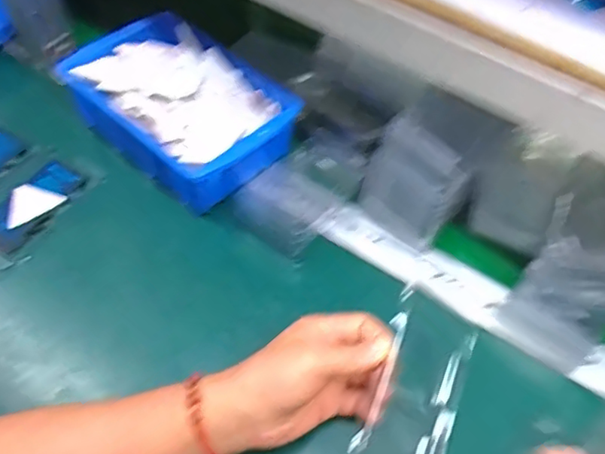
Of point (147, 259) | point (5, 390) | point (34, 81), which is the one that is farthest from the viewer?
point (34, 81)

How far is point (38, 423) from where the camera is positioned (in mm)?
385

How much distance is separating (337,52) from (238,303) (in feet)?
0.877

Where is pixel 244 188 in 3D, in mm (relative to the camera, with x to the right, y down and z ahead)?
(-55, -36, 559)

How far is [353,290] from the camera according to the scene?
0.526m

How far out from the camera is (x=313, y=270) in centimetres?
52.3

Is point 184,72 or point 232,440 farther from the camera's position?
point 184,72

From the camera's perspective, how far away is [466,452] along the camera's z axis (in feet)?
1.430

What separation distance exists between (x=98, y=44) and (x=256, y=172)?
200 millimetres

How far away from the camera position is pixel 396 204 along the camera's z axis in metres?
0.531

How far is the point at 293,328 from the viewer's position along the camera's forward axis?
16.03 inches

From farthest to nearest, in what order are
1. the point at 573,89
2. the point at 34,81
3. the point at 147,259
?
the point at 34,81 > the point at 147,259 > the point at 573,89

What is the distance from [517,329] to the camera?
1.582 feet

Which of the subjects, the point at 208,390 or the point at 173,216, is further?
the point at 173,216

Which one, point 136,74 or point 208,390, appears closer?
point 208,390

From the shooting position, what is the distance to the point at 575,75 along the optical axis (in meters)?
0.355

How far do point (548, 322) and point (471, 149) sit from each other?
0.153 metres

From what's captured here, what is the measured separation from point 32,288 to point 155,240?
109 millimetres

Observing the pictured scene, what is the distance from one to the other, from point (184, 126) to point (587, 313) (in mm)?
367

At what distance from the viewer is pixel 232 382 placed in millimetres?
383

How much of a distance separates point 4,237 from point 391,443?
375 mm

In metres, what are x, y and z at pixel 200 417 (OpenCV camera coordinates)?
(-0.064, 0.121, 0.369)

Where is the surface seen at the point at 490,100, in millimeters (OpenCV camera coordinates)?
(152, -102, 480)
